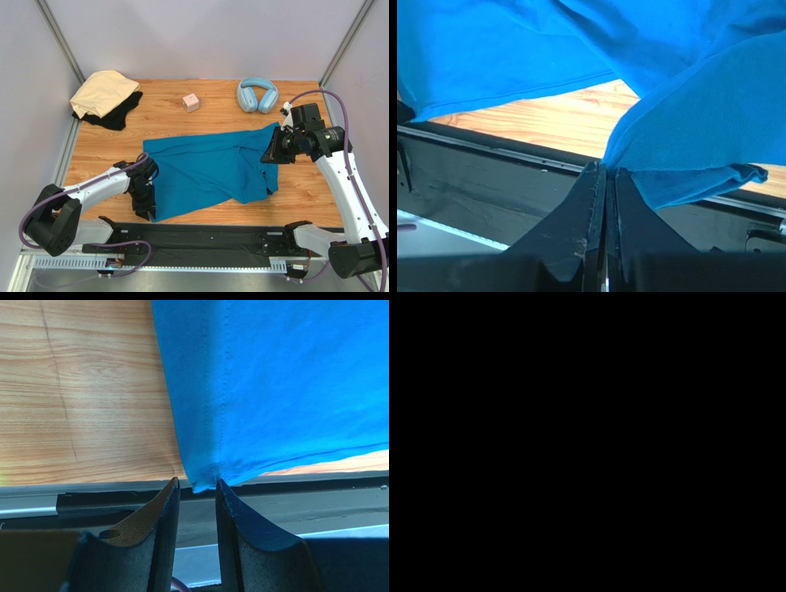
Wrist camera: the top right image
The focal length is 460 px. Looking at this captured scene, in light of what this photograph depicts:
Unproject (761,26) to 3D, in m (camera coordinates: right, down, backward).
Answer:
(0.118, -0.082, -0.307)

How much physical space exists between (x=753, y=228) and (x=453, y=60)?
328 millimetres

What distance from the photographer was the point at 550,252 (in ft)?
0.26

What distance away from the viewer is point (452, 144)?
535 millimetres

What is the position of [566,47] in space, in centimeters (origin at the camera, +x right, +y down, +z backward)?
(-2.1, -8.6, -39.8)

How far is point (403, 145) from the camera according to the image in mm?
571

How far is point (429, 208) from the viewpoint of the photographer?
1.987ft

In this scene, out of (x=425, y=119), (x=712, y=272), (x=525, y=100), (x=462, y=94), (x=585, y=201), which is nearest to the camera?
(x=712, y=272)

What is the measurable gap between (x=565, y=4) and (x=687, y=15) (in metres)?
0.10

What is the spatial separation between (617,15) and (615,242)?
0.993 ft

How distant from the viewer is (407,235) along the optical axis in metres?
0.65

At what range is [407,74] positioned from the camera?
1.670 feet

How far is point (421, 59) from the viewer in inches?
19.25

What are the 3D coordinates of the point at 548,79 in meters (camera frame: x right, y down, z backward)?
(-0.039, -0.062, -0.423)

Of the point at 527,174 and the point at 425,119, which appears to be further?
the point at 425,119

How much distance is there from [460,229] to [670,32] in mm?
384

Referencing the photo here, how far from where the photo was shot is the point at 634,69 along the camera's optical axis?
0.37 metres

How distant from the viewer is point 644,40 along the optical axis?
36.0 cm

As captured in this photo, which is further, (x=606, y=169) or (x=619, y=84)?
(x=619, y=84)

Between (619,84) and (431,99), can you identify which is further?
(431,99)

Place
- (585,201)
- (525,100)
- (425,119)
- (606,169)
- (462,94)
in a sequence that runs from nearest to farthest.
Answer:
(585,201)
(606,169)
(525,100)
(462,94)
(425,119)

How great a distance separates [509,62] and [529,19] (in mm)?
53
